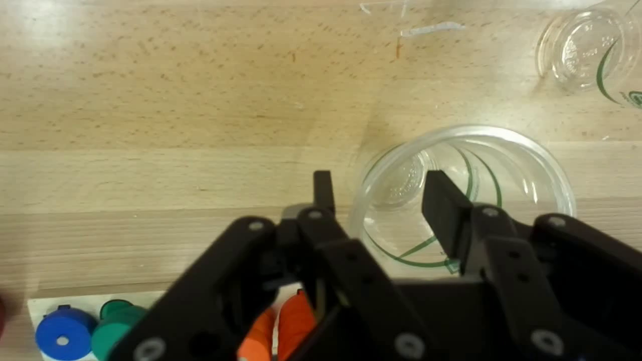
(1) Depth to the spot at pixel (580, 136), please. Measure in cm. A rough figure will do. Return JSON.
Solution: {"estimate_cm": 26}
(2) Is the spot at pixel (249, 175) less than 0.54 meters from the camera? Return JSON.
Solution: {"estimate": true}
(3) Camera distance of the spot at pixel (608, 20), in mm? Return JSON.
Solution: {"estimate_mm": 241}
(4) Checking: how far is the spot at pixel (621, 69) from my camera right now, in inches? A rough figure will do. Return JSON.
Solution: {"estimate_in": 10}
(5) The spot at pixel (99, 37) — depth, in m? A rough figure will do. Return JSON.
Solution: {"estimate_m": 0.22}
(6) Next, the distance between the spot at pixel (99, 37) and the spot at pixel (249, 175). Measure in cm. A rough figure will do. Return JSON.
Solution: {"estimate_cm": 12}
